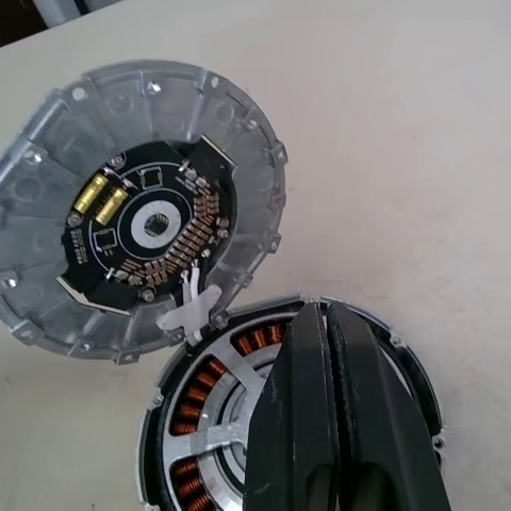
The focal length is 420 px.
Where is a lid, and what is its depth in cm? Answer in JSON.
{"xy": [126, 217], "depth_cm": 11.9}
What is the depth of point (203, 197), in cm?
13.1
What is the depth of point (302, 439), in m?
0.061
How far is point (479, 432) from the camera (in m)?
0.140
